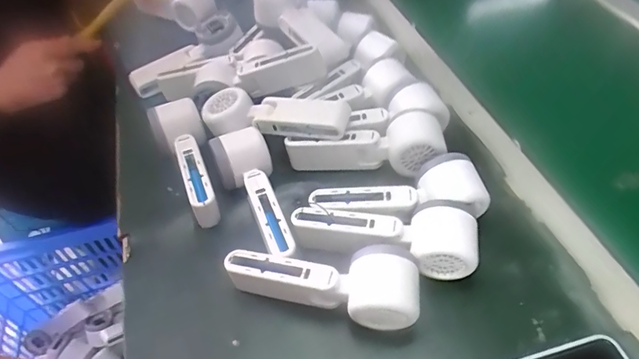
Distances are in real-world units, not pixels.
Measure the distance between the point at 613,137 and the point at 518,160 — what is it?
0.935m

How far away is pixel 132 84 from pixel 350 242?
356mm

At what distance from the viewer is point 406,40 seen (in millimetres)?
603

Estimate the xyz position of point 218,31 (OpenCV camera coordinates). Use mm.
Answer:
(-132, -193, 584)

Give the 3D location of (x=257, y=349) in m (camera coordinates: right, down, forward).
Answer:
(-0.053, 0.146, 0.384)

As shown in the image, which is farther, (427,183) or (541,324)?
(427,183)

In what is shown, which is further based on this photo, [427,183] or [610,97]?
[610,97]

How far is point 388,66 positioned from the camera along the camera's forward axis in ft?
1.674

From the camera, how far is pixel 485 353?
1.184 feet

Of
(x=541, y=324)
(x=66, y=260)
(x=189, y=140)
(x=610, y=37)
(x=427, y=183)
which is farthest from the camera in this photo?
(x=610, y=37)

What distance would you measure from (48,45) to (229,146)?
0.233 m

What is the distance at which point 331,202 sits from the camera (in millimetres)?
426

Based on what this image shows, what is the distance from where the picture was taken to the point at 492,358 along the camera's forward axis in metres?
0.358

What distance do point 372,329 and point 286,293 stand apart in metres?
0.080

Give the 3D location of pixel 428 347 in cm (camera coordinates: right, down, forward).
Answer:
(9.0, 13.8, 36.9)

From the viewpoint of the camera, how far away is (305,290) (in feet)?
1.248

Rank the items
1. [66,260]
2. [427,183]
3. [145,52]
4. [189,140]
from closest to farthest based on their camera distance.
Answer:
1. [427,183]
2. [189,140]
3. [145,52]
4. [66,260]

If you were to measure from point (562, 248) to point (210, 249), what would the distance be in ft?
1.100

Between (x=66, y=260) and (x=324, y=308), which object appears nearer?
(x=324, y=308)

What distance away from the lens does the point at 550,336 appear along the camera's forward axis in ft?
1.206

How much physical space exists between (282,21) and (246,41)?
0.175ft

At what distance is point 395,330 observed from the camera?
0.378m

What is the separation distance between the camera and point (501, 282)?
1.325 feet
